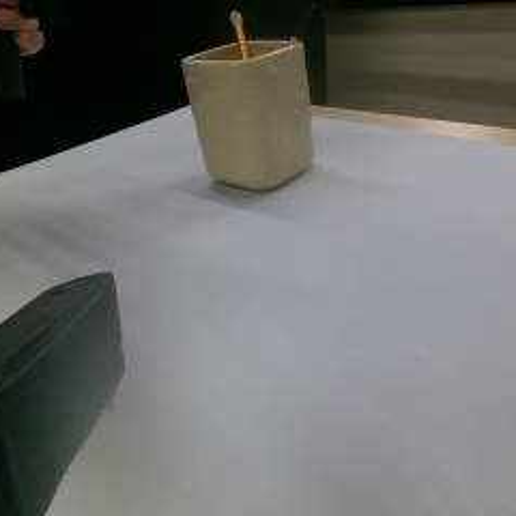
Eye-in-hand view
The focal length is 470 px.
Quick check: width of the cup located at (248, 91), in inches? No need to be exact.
The width across the cup located at (248, 91) works out to 4 inches.
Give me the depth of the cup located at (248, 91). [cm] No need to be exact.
The distance between the lens and the cup located at (248, 91) is 35 centimetres.
